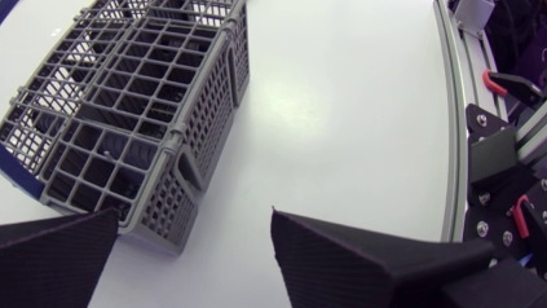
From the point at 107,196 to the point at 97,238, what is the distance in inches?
2.59

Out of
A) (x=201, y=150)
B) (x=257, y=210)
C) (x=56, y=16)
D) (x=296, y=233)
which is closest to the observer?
(x=296, y=233)

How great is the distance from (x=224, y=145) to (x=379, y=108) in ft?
0.588

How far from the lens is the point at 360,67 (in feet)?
1.129

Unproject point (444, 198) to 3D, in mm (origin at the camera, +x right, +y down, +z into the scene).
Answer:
(185, 48, 274)

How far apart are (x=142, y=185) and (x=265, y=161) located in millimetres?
156

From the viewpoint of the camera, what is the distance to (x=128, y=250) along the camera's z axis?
23.2cm

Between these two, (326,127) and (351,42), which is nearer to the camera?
(326,127)

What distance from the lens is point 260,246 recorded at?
245 mm

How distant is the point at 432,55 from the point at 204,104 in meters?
0.351

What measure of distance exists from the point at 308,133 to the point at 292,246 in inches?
8.47

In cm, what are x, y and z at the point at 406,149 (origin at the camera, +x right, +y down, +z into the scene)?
(14.6, -0.3, 29.7)

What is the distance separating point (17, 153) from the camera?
14.0cm

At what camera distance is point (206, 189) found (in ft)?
0.845

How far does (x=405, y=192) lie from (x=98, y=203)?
0.266m

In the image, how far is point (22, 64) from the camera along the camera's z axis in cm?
33.5

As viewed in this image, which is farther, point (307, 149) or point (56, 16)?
point (56, 16)

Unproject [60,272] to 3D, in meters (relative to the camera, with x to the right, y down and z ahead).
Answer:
(-0.050, 0.030, 0.053)

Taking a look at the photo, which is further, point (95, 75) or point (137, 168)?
point (95, 75)

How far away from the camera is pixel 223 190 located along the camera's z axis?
0.869ft

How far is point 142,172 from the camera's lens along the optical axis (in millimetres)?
140

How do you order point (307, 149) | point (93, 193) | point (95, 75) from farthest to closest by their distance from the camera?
1. point (307, 149)
2. point (95, 75)
3. point (93, 193)

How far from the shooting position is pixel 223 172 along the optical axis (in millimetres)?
273
